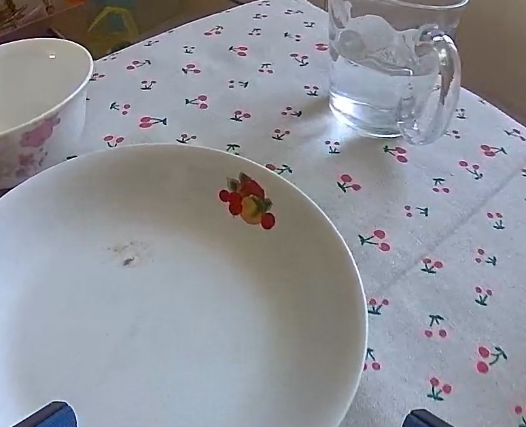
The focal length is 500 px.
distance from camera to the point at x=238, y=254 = 24.0 cm
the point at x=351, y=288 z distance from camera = 19.7 cm
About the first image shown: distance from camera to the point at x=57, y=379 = 19.6 cm
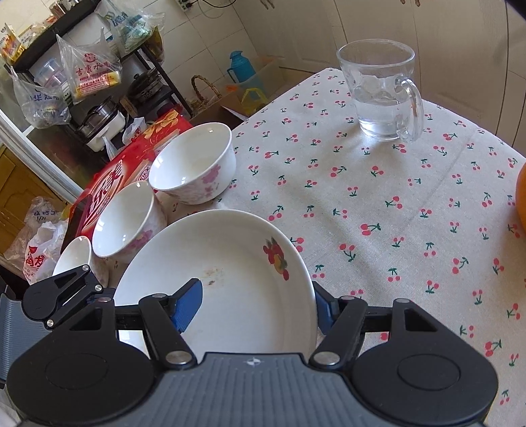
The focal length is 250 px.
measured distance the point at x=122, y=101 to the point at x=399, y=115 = 132.6 cm
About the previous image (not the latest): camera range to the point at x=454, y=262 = 24.8 cm
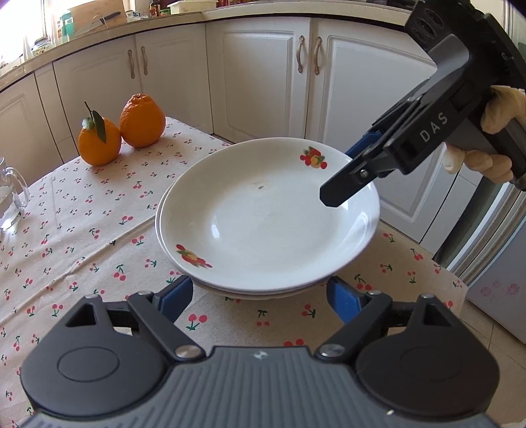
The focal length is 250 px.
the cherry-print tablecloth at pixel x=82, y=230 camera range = 23.5 cm
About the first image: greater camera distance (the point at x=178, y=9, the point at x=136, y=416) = The point at x=178, y=9
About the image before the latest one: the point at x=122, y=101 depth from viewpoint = 107.7 cm
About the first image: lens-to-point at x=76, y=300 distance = 22.4 cm
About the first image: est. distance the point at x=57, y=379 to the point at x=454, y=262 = 20.0 cm
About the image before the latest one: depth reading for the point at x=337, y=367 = 5.2 cm
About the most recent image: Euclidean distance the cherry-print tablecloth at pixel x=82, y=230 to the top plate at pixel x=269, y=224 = 22.2 cm
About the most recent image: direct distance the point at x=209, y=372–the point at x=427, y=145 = 13.6 cm
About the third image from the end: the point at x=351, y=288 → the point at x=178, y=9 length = 169.1 cm
